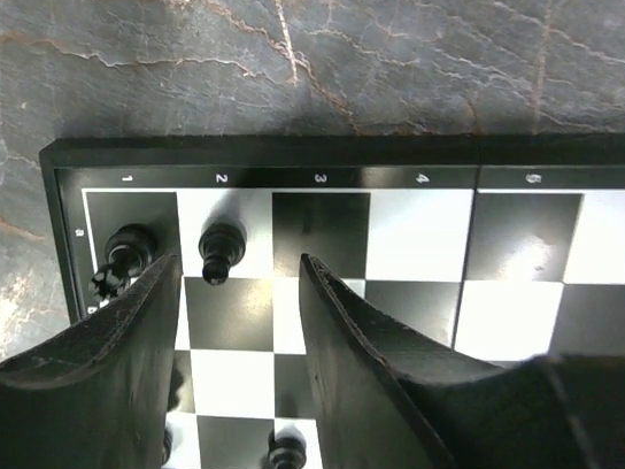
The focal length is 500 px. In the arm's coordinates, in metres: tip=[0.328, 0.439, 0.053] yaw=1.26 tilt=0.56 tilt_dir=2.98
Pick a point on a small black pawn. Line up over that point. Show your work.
Small black pawn: at (221, 241)
Going straight down, the gripper lands at: (242, 247)
Offset right in the picture: about -0.007 m
Offset up in the picture: about 0.002 m
Picture right, in the arm's axes = (cos(yaw), sin(yaw)) = (cos(1.26), sin(1.26)) = (0.306, 0.952)
Picture up, in the arm's axes = (-sin(yaw), cos(yaw)) = (-0.952, 0.306)
Move = offset right * picture right + offset up * picture up = -0.007 * (0.306, 0.952) + 0.002 * (-0.952, 0.306) = (-0.004, -0.006) m
New position = tip + move = (0.328, 0.439) + (-0.004, -0.006) = (0.324, 0.433) m
Length of the move = sqrt((-0.004)^2 + (-0.006)^2) = 0.007 m
Already lined up (within 0.02 m)? 0.007 < 0.02, so yes
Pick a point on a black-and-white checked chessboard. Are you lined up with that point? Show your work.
Black-and-white checked chessboard: at (529, 262)
Going straight down, the gripper lands at: (242, 247)
Offset right in the picture: about 0.093 m
Offset up in the picture: about -0.005 m
Picture right, in the arm's axes = (cos(yaw), sin(yaw)) = (cos(1.26), sin(1.26)) = (0.306, 0.952)
Picture up, in the arm's axes = (-sin(yaw), cos(yaw)) = (-0.952, 0.306)
Move = offset right * picture right + offset up * picture up = 0.093 * (0.306, 0.952) + (-0.005) * (-0.952, 0.306) = (0.033, 0.087) m
New position = tip + move = (0.328, 0.439) + (0.033, 0.087) = (0.361, 0.526) m
Length of the move = sqrt(0.033^2 + 0.087^2) = 0.093 m
Lined up (within 0.02 m)? 0.093 >= 0.02, so no
